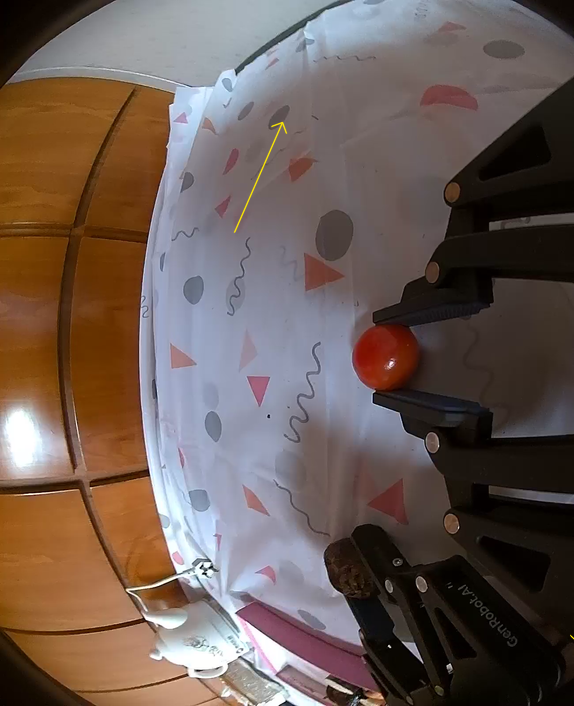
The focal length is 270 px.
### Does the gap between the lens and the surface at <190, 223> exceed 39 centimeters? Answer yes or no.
no

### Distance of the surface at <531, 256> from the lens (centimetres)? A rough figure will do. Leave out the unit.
4

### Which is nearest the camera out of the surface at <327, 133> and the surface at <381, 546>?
surface at <381, 546>

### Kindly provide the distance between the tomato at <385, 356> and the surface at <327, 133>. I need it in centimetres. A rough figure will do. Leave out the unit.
16

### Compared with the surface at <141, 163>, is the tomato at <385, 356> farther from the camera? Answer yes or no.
no

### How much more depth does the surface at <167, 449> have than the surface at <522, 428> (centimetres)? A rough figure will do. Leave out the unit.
26

